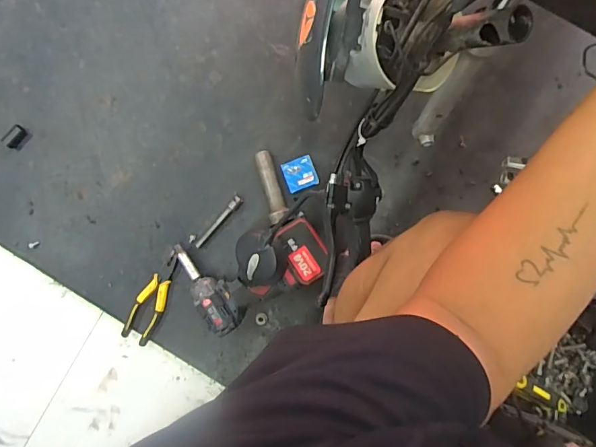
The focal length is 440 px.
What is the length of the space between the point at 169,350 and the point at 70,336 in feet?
0.671

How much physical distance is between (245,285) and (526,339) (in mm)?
598

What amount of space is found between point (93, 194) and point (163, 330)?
1.038ft

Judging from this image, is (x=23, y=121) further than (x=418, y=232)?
Yes

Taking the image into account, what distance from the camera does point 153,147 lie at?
921mm

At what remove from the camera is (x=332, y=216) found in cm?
61.1

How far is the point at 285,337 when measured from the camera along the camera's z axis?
0.375 m

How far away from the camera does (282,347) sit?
1.216ft

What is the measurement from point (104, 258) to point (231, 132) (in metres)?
0.364

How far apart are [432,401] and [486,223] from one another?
148mm

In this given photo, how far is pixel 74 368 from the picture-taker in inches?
35.01

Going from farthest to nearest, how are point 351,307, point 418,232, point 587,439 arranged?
point 587,439 → point 351,307 → point 418,232

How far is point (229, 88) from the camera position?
927 mm

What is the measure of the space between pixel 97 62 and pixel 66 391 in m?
0.690

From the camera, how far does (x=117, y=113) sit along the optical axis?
94.5 centimetres

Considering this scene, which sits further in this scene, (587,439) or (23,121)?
(23,121)

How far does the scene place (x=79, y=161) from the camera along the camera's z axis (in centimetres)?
92.7

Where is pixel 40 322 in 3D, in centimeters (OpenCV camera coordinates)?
(-52.8, 20.3, 89.6)

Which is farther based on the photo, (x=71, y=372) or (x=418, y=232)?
(x=71, y=372)

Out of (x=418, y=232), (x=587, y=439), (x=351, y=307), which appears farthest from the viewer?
(x=587, y=439)

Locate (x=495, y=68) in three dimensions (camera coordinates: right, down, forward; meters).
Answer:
(0.388, -0.305, 0.885)

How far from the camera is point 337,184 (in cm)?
61.0

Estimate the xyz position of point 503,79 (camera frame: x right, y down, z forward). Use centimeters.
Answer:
(41.1, -28.8, 90.2)
